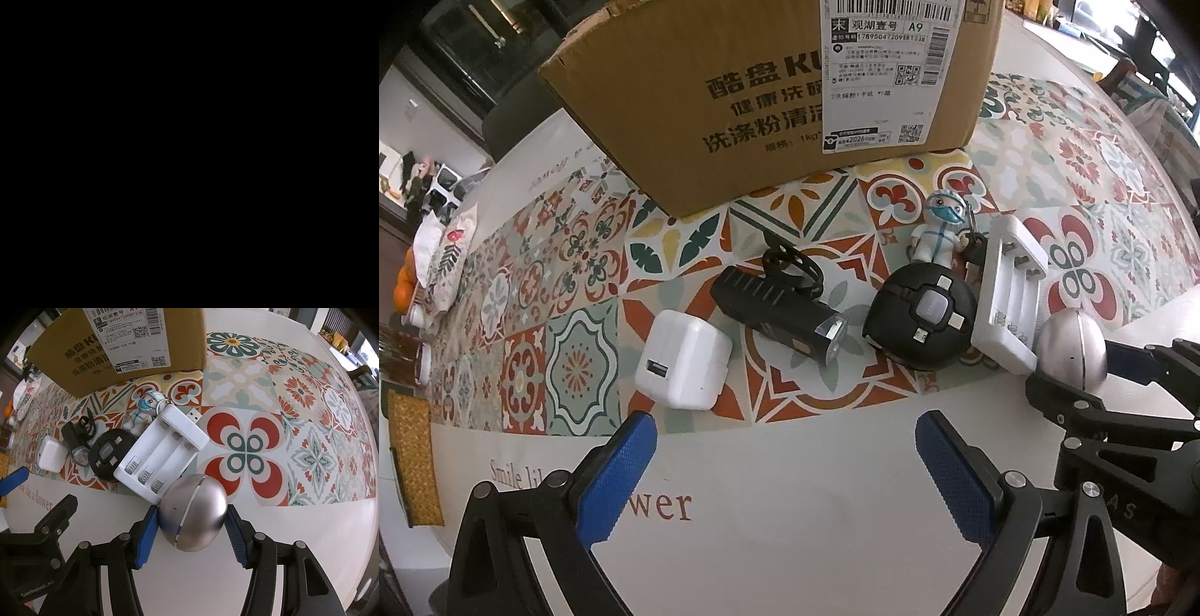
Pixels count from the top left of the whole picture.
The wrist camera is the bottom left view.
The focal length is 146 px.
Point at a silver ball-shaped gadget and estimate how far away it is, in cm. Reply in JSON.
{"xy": [193, 513], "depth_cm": 9.8}
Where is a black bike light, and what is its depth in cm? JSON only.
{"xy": [78, 440], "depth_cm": 13.1}
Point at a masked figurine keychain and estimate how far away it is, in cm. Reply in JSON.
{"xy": [144, 410], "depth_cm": 12.8}
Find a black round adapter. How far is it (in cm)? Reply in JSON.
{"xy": [110, 455], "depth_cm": 11.8}
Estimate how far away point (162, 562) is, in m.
0.123
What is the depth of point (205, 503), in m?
0.099
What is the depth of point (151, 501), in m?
0.117
